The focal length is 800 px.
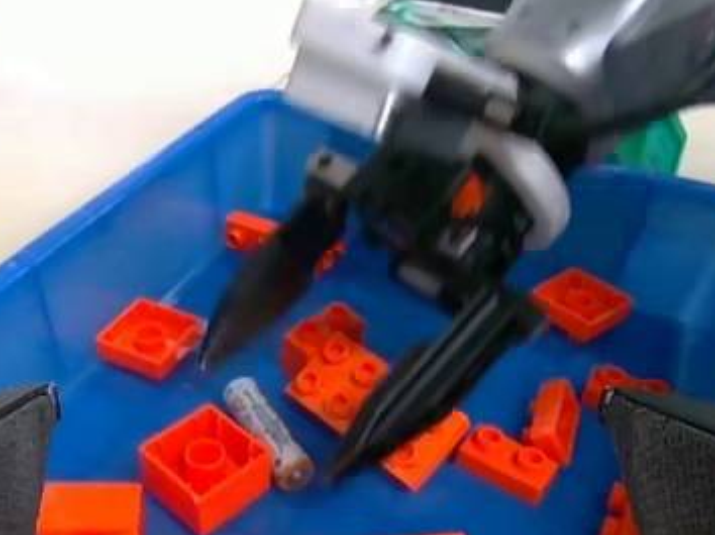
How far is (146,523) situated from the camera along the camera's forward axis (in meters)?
0.232

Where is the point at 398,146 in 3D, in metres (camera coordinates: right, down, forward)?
(0.012, -0.035, 0.241)

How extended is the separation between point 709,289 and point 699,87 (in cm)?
10.7

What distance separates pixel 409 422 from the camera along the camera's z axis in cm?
23.7

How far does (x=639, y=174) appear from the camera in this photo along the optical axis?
33.6 cm

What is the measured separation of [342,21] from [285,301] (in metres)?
0.107

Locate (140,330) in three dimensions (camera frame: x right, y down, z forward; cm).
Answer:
(-8.1, 2.4, 29.2)

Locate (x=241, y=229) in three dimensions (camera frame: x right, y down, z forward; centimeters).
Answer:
(-5.2, -1.6, 35.8)

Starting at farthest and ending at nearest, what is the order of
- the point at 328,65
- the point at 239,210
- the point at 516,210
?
the point at 239,210 → the point at 516,210 → the point at 328,65

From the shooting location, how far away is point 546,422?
0.270 m

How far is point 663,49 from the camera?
0.243 metres

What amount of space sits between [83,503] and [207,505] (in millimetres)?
36

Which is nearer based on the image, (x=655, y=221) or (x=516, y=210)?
(x=516, y=210)

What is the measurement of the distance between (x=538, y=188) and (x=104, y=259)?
0.501ft

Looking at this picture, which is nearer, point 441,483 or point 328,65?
point 328,65

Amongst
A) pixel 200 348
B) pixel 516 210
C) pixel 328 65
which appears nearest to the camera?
pixel 328 65

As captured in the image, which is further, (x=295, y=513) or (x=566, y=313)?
(x=566, y=313)

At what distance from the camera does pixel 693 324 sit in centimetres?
33.5

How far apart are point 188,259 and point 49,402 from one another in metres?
0.252

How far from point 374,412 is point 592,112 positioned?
0.108 meters

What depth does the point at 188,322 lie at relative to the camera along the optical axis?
29.8 centimetres

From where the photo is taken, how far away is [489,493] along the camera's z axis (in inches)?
10.19

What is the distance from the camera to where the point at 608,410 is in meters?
0.105
